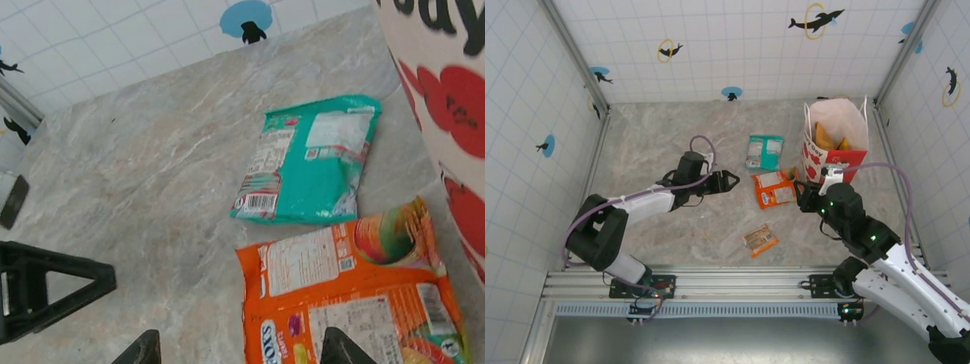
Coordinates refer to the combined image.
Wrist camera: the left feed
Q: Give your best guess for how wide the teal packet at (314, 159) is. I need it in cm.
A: A grasp on the teal packet at (314, 159) requires a jaw opening of about 11.7 centimeters.
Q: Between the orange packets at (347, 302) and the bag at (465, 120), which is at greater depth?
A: Of the orange packets at (347, 302) and the bag at (465, 120), the one sitting further away is the orange packets.
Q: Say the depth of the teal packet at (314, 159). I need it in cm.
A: The teal packet at (314, 159) appears at a camera distance of 37.3 centimeters.
